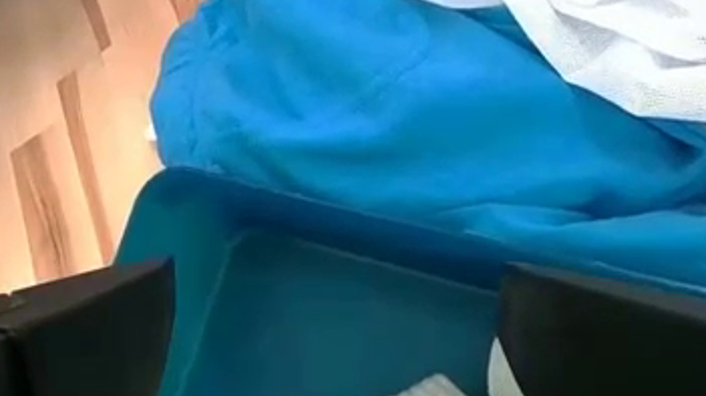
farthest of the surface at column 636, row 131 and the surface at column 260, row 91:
surface at column 260, row 91
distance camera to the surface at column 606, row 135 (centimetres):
23.2
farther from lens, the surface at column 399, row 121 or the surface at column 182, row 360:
surface at column 182, row 360
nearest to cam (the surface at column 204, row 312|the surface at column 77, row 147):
surface at column 204, row 312
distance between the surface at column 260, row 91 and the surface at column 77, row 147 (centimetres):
14.9
